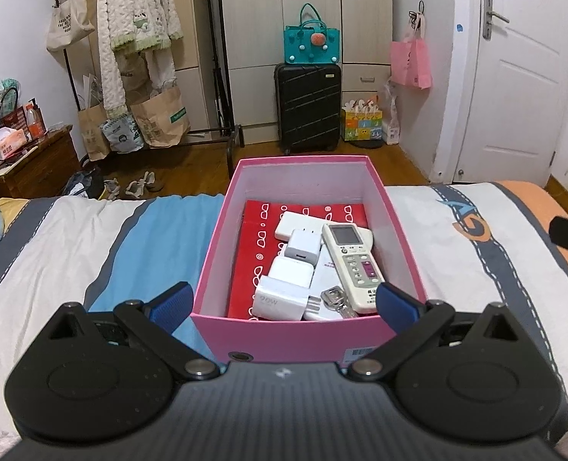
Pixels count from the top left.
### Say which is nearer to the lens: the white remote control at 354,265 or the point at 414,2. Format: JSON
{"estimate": "white remote control at 354,265"}

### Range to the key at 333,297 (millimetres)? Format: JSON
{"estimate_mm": 320}

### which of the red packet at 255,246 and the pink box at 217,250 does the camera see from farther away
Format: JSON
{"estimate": "red packet"}

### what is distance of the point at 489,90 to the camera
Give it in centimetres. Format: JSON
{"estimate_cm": 99.7}

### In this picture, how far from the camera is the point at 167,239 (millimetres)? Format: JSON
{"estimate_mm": 470}

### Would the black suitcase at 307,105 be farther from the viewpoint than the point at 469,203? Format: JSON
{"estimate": true}

